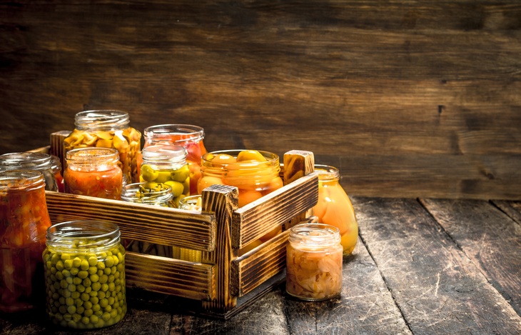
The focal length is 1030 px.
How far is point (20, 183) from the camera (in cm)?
136.7
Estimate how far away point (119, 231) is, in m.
1.374
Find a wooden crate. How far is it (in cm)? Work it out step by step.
Position in the image: (208, 237)
Endpoints: (53, 222), (312, 218)
Size in pixels = sqrt((312 - 53)^2 + (222 - 218)^2) = 259 px
Physical size: about 35.0 cm
Depth = focal length * physical size / size in pixels = 1030 * 35.0 / 259 = 139.2 cm
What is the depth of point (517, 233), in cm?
179.9
